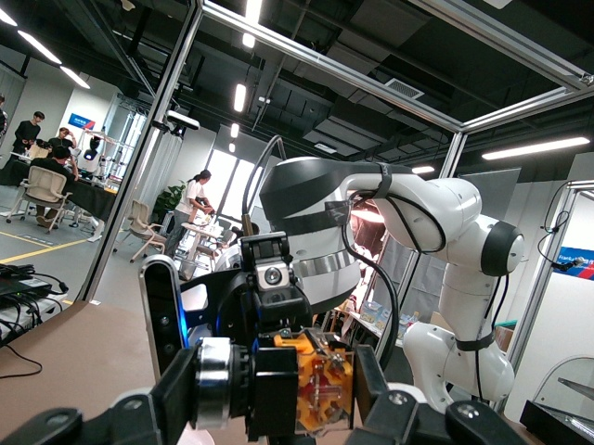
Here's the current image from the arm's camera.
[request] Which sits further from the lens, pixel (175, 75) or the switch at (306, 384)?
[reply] Pixel (175, 75).
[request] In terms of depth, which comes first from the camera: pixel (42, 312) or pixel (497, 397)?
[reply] Pixel (497, 397).
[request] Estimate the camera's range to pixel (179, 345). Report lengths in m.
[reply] Approx. 0.206m.
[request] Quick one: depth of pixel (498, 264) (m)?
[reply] Approx. 0.608m.
